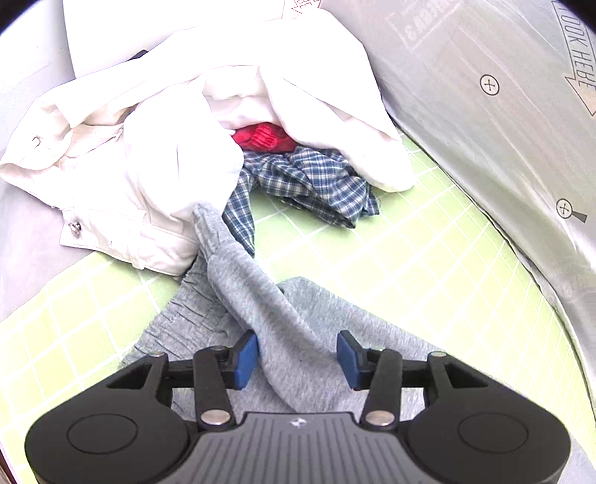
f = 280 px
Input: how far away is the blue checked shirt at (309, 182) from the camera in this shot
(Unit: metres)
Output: Depth: 0.225 m.
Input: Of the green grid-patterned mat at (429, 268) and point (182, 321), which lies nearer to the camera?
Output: I'd say point (182, 321).
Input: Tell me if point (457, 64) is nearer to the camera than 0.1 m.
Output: no
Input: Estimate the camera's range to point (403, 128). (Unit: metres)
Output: It's 0.380 m away.
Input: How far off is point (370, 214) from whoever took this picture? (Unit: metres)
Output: About 0.270 m.
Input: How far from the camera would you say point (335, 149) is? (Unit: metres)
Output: 0.238 m, roughly.
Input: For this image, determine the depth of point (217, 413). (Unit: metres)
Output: Roughly 0.062 m from the viewpoint.
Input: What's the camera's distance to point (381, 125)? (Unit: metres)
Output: I'd estimate 0.304 m.
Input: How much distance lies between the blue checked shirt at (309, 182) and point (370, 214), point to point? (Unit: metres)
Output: roughly 0.079 m
